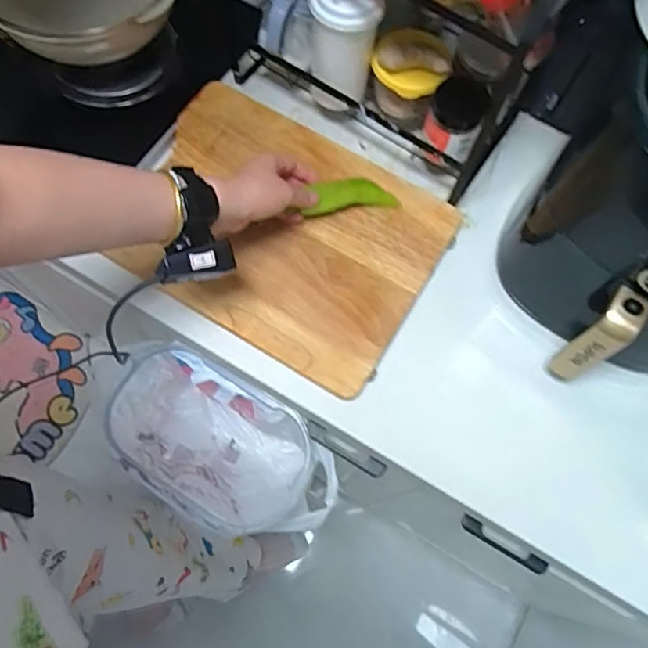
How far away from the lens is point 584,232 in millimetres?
588

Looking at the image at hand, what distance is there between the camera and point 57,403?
1410 mm

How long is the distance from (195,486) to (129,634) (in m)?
0.761

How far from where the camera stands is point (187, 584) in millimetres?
932

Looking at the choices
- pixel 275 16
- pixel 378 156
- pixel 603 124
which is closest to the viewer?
pixel 603 124

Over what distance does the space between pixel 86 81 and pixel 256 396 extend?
479mm

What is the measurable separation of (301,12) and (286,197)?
0.247 m

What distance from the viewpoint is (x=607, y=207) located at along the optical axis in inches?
21.62

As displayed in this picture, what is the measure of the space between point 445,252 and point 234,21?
43.6 centimetres

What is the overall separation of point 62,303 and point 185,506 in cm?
93.9

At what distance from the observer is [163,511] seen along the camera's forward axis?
970 millimetres

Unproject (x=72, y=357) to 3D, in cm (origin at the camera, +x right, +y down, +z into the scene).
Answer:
(-64.3, 8.5, 146.4)

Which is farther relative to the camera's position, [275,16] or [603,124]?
[275,16]

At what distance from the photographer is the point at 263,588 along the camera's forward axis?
1.474m

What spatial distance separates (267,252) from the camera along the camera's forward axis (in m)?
0.679

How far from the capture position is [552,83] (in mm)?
725

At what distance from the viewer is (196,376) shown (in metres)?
0.728

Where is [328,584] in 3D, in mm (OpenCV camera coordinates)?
(11, 653, 1437)

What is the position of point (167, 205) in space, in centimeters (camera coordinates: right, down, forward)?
(-13.1, -10.0, 48.2)

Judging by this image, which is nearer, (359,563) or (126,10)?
(126,10)

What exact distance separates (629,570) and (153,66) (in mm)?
838

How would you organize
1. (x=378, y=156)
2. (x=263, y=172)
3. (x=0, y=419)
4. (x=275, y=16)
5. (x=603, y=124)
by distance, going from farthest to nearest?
1. (x=0, y=419)
2. (x=378, y=156)
3. (x=275, y=16)
4. (x=263, y=172)
5. (x=603, y=124)

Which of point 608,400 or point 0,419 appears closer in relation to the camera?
point 608,400
